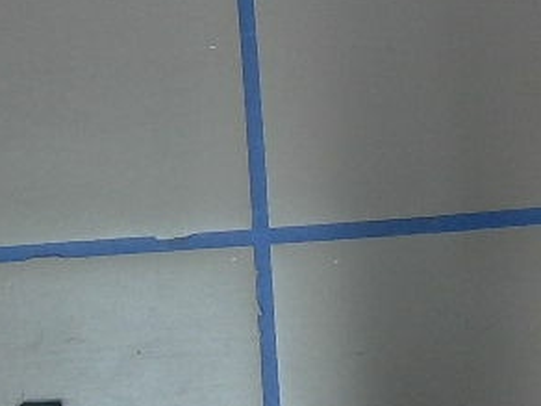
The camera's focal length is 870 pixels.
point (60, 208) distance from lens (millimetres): 522
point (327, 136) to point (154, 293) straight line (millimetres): 139
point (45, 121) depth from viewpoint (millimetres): 525
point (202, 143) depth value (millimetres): 517
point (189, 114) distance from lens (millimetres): 518
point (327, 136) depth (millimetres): 511
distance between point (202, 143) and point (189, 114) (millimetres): 19
